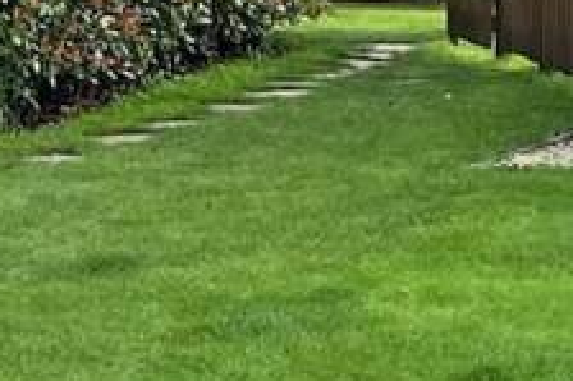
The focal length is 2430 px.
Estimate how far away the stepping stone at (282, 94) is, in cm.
1396.1
